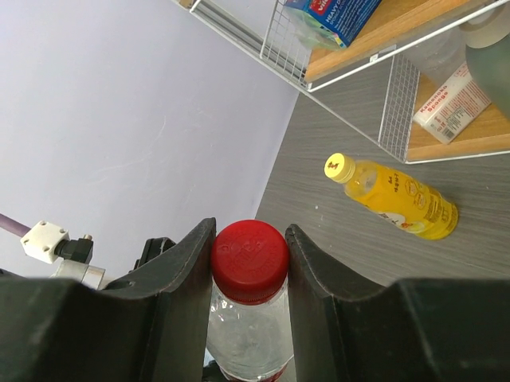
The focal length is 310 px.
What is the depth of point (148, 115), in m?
0.740
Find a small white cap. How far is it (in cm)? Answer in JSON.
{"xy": [486, 29], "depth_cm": 29.8}
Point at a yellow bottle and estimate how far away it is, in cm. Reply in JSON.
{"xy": [408, 203], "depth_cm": 36.8}
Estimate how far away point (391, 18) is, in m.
0.294
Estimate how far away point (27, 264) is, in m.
0.662
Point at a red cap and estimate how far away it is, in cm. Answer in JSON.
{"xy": [250, 251], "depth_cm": 12.0}
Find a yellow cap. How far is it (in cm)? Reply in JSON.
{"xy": [340, 166], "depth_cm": 33.2}
